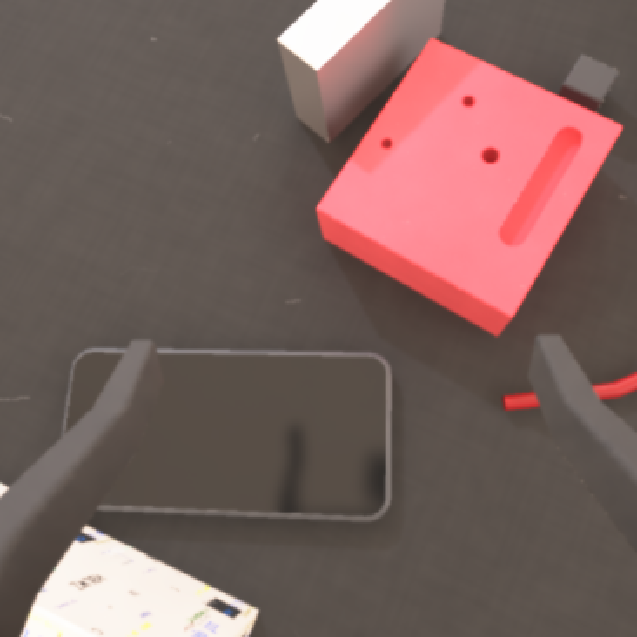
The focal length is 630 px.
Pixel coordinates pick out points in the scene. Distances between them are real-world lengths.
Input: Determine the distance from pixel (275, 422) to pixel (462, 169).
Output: 132 millimeters
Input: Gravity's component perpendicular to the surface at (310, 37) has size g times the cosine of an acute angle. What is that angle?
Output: 0°
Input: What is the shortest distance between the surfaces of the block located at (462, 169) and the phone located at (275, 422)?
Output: 35 millimeters
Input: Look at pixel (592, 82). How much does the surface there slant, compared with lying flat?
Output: 0°
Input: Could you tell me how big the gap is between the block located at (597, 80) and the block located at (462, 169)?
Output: 17 millimeters
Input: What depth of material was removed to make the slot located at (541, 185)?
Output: 5 millimeters
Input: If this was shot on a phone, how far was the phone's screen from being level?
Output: 15°
